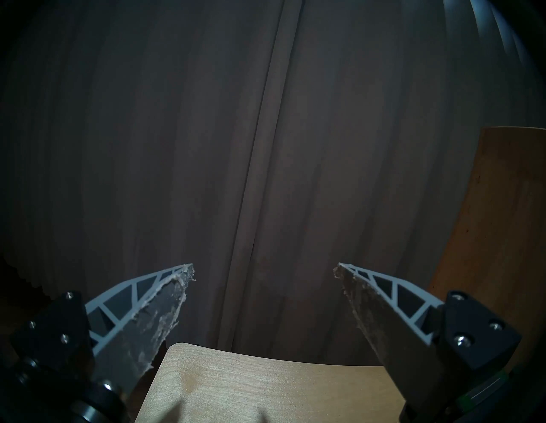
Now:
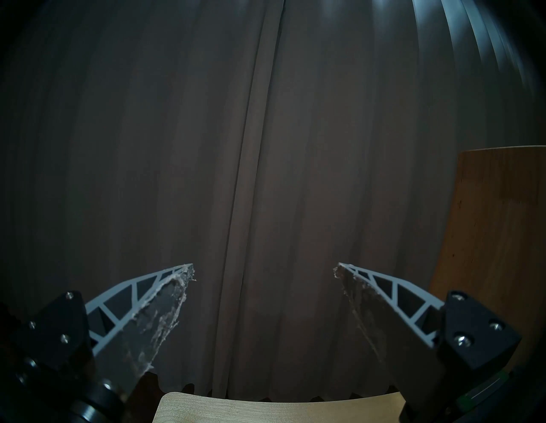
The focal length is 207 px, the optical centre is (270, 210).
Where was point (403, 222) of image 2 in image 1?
[419, 203]
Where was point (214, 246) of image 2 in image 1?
[227, 213]
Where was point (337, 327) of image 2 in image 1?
[342, 301]
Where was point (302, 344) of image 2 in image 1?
[306, 313]
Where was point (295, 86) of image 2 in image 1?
[318, 53]
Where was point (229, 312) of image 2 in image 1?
[238, 277]
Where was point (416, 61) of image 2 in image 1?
[443, 41]
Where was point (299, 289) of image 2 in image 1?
[308, 260]
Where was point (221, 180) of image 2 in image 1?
[237, 147]
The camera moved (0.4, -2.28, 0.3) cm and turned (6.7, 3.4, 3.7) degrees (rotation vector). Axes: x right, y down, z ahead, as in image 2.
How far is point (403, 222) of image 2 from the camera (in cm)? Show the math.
Same point in image 1: (419, 203)
Lens distortion: too large to triangulate
Depth by eye ≈ 83.7 cm
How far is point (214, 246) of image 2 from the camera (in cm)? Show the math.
Same point in image 1: (227, 213)
Lens distortion: small
Corrected for the turn = (227, 213) rotated by (-6.7, -3.4, -3.7) degrees = (215, 241)
Parallax in y = 241 − 246 = -5 px, too small to triangulate
Depth by eye ≈ 76.9 cm
